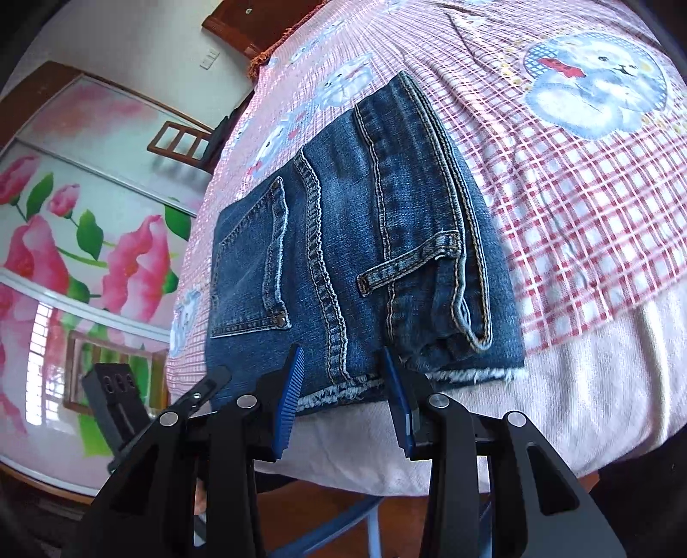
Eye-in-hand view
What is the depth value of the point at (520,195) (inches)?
Approx. 4.3 inches

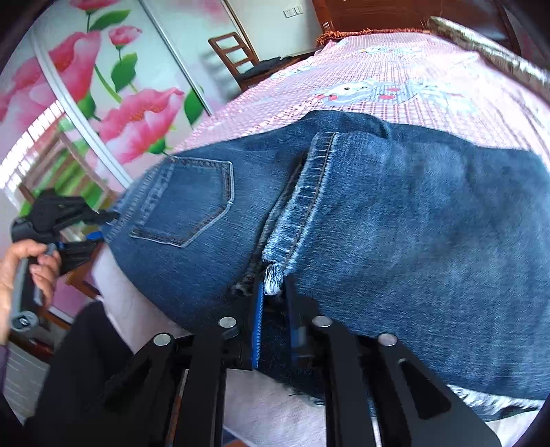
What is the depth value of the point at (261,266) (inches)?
Approx. 5.5 inches

